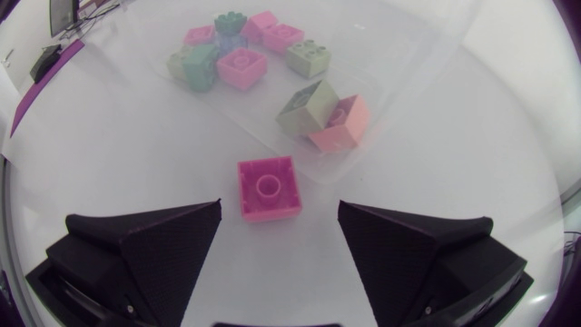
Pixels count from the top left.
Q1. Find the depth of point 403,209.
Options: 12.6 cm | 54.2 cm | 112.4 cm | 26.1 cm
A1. 12.6 cm

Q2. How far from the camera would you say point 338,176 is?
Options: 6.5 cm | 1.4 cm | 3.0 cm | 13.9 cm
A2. 13.9 cm

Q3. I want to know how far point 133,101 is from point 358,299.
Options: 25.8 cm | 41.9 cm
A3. 25.8 cm

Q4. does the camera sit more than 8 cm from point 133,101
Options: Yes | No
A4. Yes

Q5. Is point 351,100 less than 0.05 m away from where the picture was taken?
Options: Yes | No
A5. No

